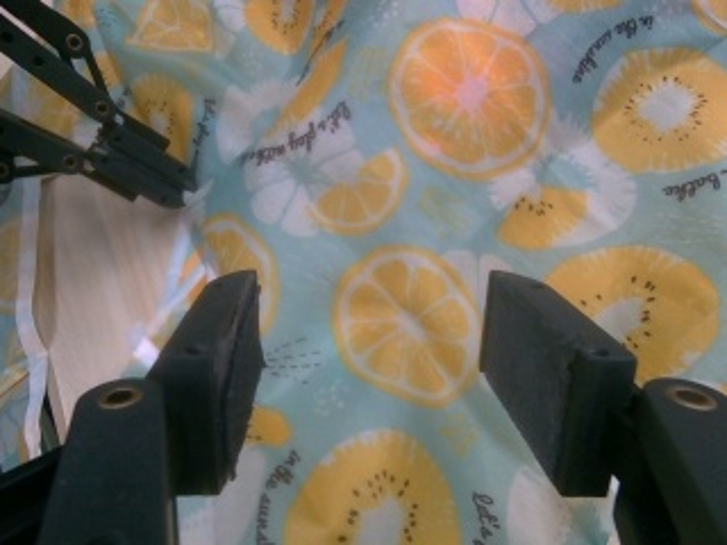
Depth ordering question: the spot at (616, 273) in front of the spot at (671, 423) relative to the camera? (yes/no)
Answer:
no
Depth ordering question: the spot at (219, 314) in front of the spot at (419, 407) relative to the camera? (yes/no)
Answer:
yes
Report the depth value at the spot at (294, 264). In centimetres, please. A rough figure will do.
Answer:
18 cm
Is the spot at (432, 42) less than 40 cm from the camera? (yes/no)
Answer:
yes
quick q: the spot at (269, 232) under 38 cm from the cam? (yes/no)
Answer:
yes
